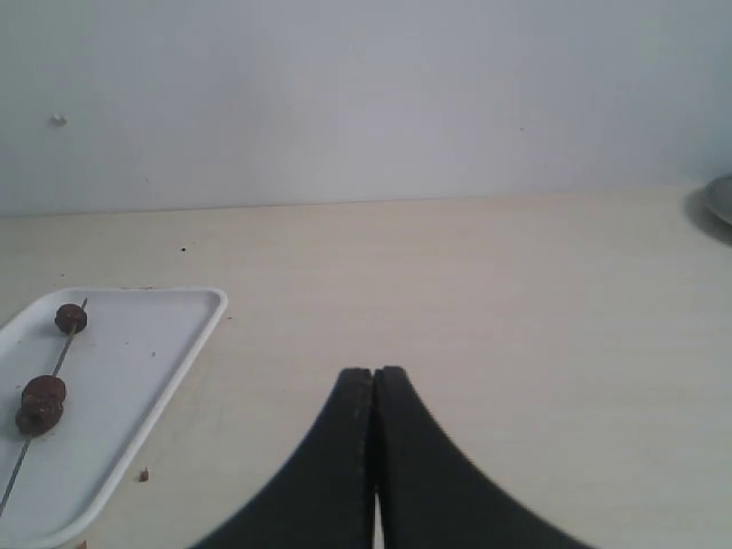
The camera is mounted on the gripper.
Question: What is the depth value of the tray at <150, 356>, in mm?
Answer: 451 mm

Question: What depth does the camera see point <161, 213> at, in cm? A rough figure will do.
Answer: 71 cm

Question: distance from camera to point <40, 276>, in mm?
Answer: 587 mm

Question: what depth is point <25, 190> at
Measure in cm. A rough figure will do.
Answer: 72 cm

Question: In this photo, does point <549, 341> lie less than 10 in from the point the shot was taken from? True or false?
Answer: false

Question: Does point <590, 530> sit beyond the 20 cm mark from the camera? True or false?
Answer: true

